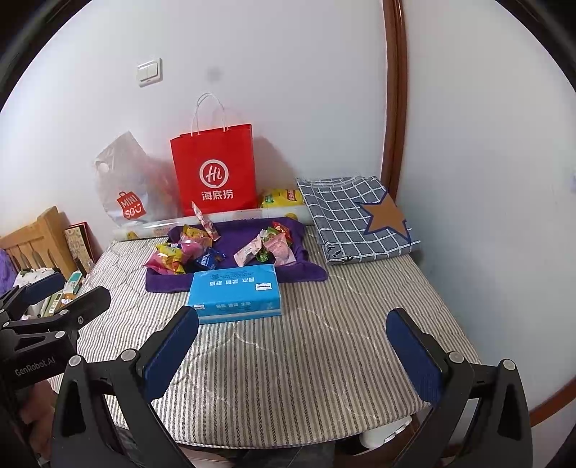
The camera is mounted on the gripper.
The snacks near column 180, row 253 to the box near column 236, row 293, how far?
I get 167mm.

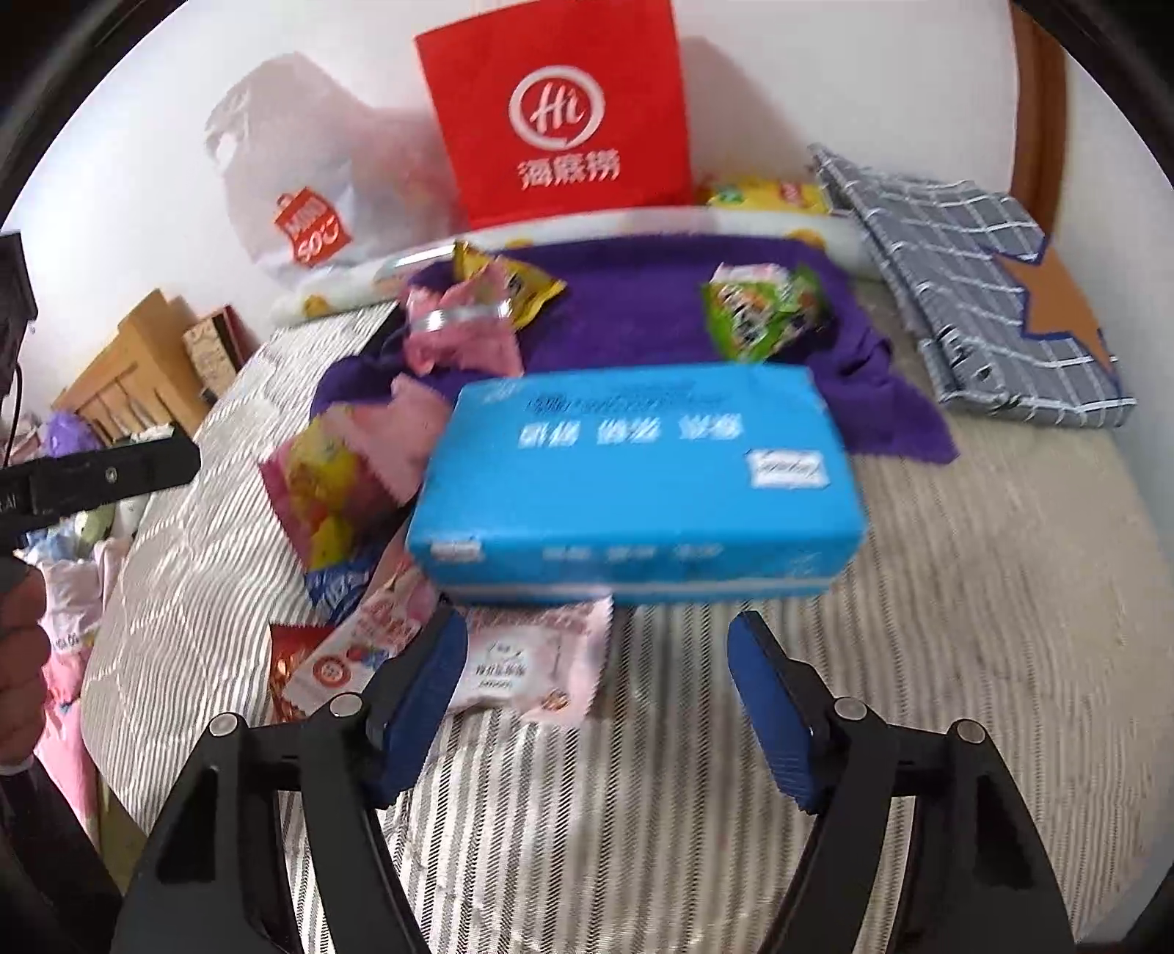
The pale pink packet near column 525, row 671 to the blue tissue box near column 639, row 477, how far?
I get 78mm.

